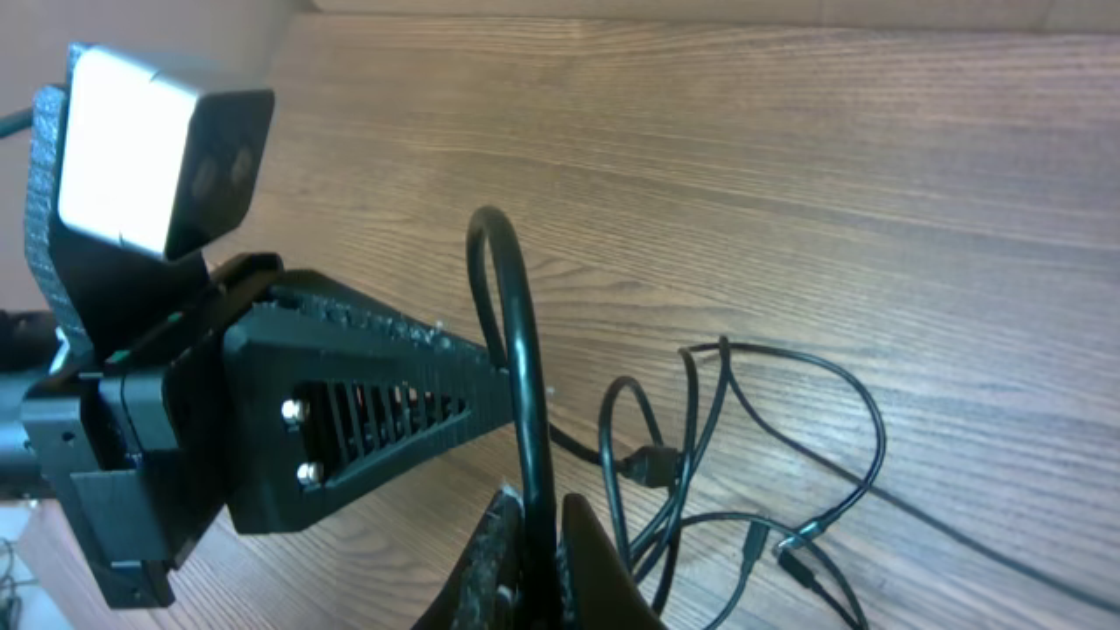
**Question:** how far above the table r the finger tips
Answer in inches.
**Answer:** 13.1

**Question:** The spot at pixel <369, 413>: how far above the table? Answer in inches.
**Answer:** 11.6

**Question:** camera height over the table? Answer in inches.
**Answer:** 16.7

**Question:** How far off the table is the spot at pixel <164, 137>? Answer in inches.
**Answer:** 14.4

